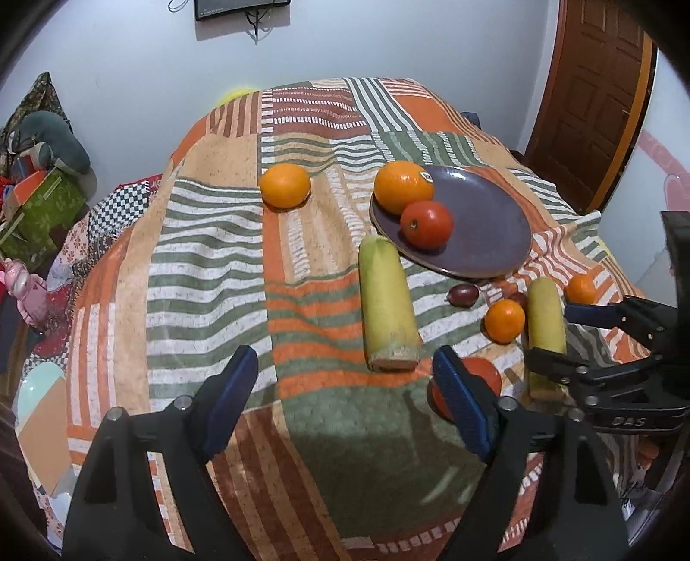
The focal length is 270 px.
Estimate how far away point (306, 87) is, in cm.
46.5
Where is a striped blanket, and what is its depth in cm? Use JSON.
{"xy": [339, 462], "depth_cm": 12.5}
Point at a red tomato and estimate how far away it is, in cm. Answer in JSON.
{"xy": [425, 221], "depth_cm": 23.1}
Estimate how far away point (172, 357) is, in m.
0.176
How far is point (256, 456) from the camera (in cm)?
13.3
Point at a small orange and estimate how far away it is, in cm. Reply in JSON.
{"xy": [401, 184], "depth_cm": 25.5}
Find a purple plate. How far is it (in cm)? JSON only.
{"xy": [490, 242], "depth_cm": 26.6}
